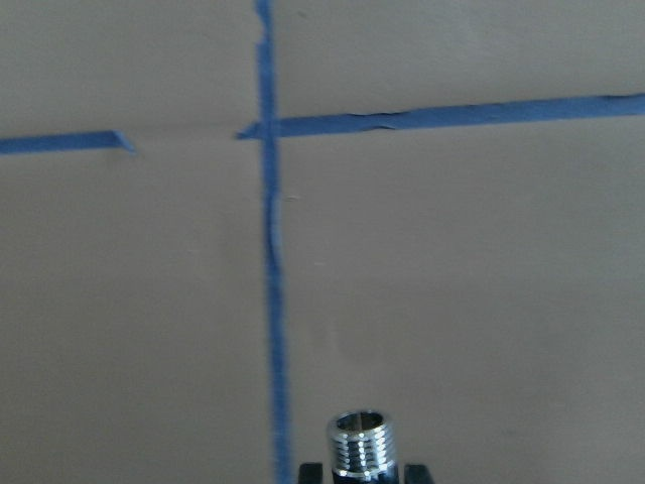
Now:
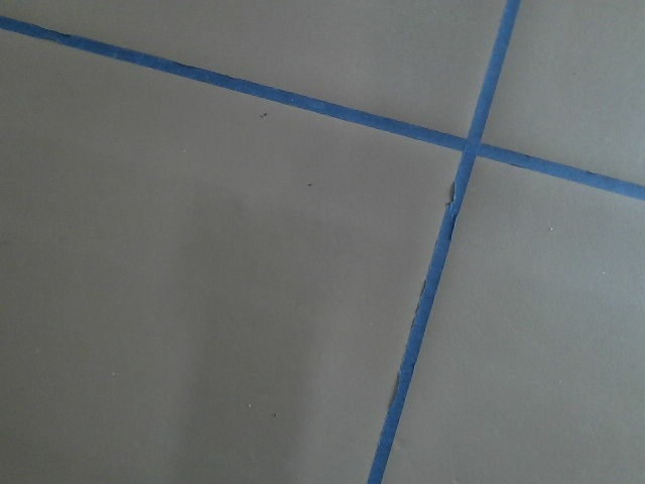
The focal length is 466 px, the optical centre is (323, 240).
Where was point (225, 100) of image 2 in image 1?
out of view
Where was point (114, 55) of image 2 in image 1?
[483, 121]
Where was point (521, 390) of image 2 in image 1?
out of view
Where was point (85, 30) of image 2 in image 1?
[420, 97]
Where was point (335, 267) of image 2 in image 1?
out of view
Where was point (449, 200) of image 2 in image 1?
out of view
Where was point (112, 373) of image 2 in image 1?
out of view
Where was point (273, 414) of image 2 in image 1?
out of view
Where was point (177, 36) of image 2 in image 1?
[584, 56]
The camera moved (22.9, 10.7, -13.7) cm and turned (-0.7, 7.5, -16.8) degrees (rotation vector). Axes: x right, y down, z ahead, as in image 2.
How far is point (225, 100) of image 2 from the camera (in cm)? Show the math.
Match in image 1: out of view, so can't triangulate
Depth ≈ 36.6 cm
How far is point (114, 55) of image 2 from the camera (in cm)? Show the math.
Match in image 1: (483, 121)
Lens distortion: small
Corrected for the turn = (483, 121) rotated by (0.7, -7.5, 16.8) degrees = (445, 161)
Shift in x = 445 - 114 = 331 px
Pixels from centre = 445 - 323 = 122 px
Depth = (focal length * move right - pixels from centre * move ahead) / shift = (466 * 22.9 - 122 * (-13.7)) / 331 = (10671.4 - (-1671.4)) / 331 = 12342.8 / 331 = 37.3 cm
